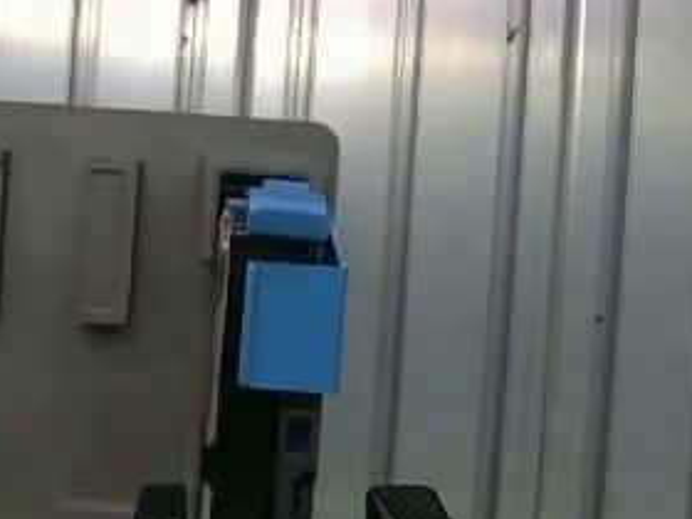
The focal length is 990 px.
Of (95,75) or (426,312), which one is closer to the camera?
(95,75)

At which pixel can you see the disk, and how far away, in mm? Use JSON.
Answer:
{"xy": [287, 320], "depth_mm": 205}

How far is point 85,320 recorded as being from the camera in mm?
340

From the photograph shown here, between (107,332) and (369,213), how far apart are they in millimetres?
104

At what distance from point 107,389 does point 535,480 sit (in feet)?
0.53

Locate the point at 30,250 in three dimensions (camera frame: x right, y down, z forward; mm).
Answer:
(-112, -3, 342)

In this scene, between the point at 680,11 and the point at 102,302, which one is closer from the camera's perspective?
the point at 102,302

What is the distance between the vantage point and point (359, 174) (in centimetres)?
36.5

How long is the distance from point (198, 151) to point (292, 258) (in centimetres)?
15.3

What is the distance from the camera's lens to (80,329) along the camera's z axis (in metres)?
0.35

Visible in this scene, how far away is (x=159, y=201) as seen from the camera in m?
0.35

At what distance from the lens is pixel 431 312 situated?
0.37 m

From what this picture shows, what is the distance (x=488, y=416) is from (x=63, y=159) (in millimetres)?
183

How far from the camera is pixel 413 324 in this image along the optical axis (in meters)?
0.37

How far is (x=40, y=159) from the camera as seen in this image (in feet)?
1.11

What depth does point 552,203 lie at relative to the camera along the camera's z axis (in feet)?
1.23

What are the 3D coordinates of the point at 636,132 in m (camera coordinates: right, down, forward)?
(0.107, -0.048, 0.376)
